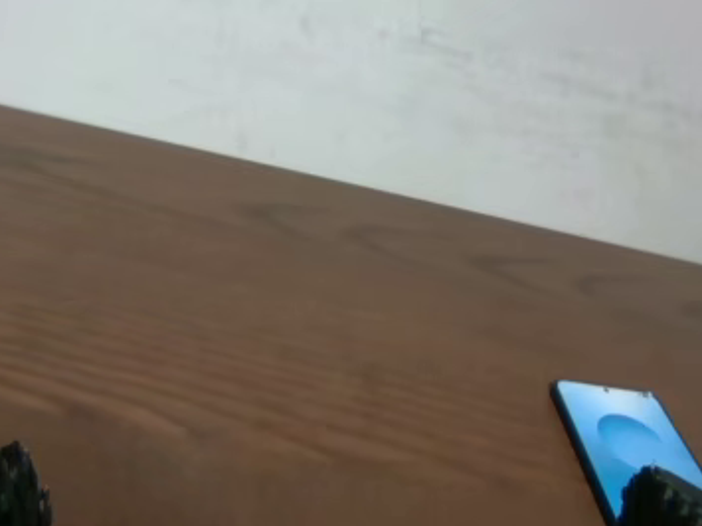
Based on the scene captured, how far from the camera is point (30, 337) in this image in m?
0.341

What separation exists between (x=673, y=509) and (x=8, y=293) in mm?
370

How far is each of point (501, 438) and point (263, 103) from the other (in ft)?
1.205

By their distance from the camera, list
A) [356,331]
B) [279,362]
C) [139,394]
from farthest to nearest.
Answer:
[356,331] > [279,362] > [139,394]

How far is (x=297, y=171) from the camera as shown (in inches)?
24.37

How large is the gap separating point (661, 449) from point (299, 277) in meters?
0.254

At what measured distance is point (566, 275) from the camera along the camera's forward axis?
574 mm

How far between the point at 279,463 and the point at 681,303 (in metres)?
0.436

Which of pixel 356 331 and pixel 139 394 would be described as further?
pixel 356 331

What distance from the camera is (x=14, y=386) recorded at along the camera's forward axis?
30.9 centimetres

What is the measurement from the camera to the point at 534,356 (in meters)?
0.450

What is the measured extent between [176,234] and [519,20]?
34.1 cm

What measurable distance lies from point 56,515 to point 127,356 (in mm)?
103

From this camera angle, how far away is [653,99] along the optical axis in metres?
0.593

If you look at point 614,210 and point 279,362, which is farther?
point 614,210

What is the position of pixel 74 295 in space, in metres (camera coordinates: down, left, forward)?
(0.020, 0.166, 0.379)

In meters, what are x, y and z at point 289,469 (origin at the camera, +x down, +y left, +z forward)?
(0.101, 0.030, 0.310)

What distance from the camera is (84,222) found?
1.476 feet

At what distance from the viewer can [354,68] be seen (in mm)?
574

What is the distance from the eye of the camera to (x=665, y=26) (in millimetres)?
563

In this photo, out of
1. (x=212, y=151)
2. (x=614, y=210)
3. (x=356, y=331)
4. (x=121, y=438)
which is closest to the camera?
(x=121, y=438)

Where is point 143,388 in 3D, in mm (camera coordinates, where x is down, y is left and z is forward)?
(66, 109, 331)

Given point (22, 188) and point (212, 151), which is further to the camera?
point (212, 151)
